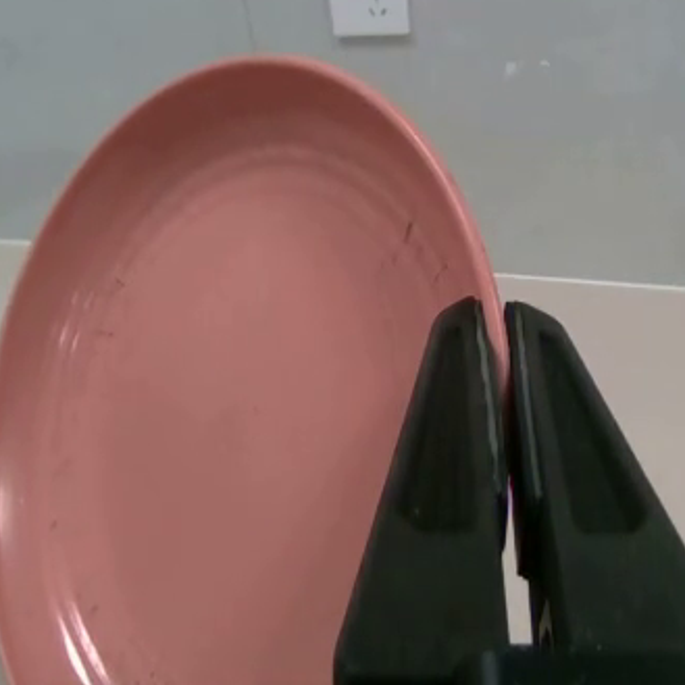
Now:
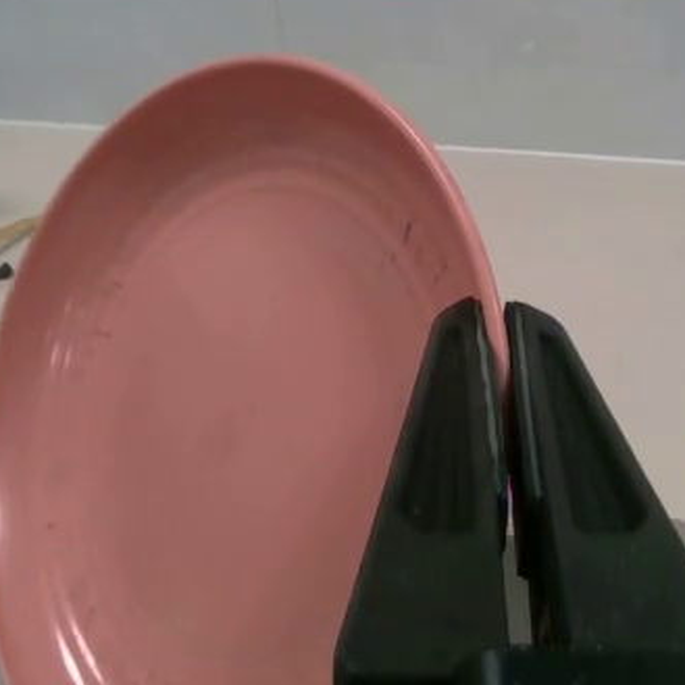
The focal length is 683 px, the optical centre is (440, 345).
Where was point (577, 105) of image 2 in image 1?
[597, 235]
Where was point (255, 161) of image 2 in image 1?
moved
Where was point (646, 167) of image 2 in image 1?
[674, 293]
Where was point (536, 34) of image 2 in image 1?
[547, 165]
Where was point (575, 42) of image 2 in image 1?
[592, 173]
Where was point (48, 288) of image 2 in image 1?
moved
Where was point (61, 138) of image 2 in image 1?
hidden
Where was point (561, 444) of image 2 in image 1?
on the gripper
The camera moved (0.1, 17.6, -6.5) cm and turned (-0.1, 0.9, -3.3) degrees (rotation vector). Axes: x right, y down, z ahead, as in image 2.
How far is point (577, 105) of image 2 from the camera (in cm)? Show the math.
Match in image 1: (597, 235)
Lens distortion: small
Corrected for the turn = (597, 235) rotated by (0.1, -0.9, 3.3) degrees = (592, 243)
Shift in y = 243 - 105 = 138 px
Pixels from centre = 243 - 345 = -102 px
Depth = (focal length · move down - pixels from centre · move ahead) / shift = (683 · 17.6 - (-102) · (-6.5)) / 138 = (12020.8 - 663) / 138 = 11357.8 / 138 = 82.3 cm
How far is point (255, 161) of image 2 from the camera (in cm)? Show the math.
Match in image 1: it moved, so can't triangulate
Depth ≈ 17.5 cm
